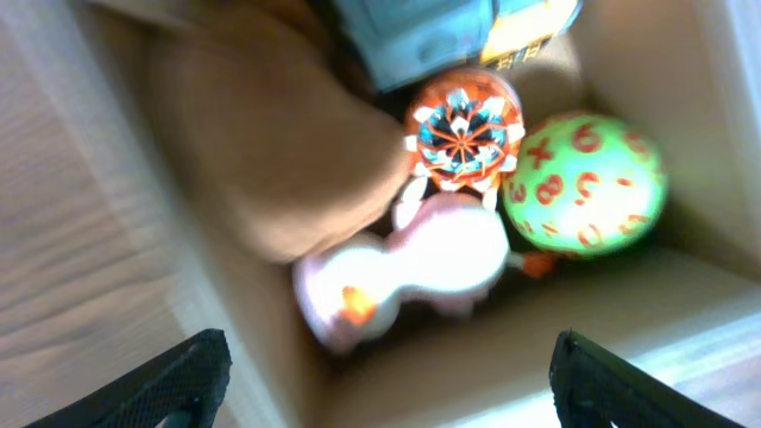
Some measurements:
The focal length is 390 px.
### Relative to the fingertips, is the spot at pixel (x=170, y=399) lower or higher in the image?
lower

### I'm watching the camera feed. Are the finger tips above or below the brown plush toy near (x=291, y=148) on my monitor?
below

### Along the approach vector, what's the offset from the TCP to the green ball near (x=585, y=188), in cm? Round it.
7 cm

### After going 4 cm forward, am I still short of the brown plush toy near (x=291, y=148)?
yes

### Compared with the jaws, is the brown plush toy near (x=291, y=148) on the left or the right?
left

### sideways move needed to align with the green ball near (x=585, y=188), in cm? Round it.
8 cm to the right

